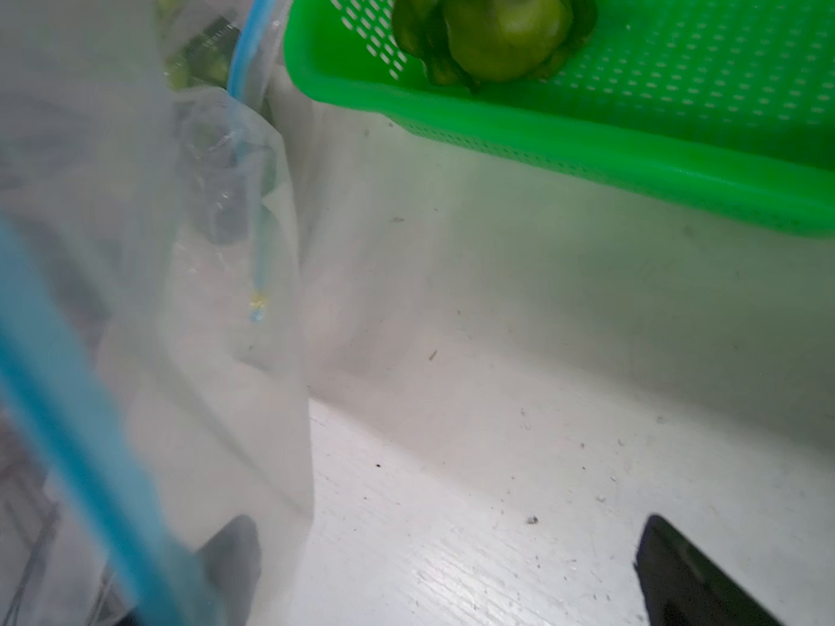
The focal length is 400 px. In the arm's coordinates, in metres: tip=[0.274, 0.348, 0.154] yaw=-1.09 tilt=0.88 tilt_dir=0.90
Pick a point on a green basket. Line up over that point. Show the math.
Green basket: at (791, 90)
Going straight down, the gripper lands at: (563, 487)
Error right in the picture: about 0.135 m
Error up in the picture: about 0.188 m
Picture right, in the arm's axes = (cos(yaw), sin(yaw)) = (cos(-1.09), sin(-1.09)) = (0.462, -0.887)
Picture up, in the arm's axes = (-sin(yaw), cos(yaw)) = (0.887, 0.462)
Move = error right * picture right + error up * picture up = 0.135 * (0.462, -0.887) + 0.188 * (0.887, 0.462) = (0.229, -0.033) m
New position = tip + move = (0.274, 0.348) + (0.229, -0.033) = (0.503, 0.315) m
Distance to move = sqrt(0.229^2 + (-0.033)^2) = 0.231 m
Lined up before the move (within 0.02 m)? 0.231 >= 0.02, so no
